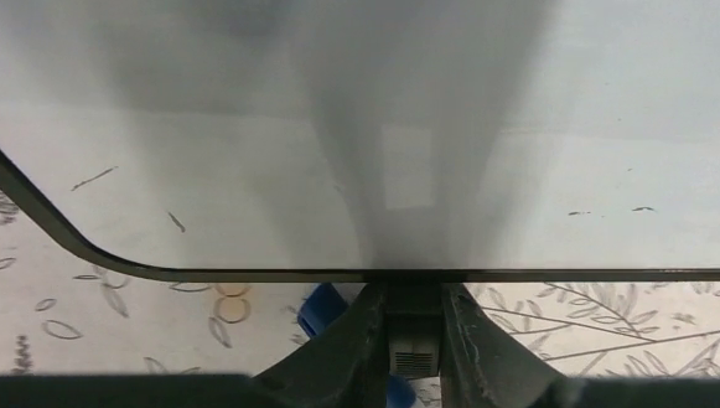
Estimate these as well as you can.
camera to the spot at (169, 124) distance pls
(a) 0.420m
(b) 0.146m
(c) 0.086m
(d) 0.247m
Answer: (c)
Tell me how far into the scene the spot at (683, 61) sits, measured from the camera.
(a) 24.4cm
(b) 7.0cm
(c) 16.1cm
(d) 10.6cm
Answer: (b)
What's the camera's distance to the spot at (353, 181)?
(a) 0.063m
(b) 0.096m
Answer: (b)
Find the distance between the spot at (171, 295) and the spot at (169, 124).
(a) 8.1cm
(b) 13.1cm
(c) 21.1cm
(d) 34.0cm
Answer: (a)
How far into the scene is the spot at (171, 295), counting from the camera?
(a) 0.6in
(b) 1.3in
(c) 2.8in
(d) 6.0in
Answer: (d)
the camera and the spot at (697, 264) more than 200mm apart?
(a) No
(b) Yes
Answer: (a)
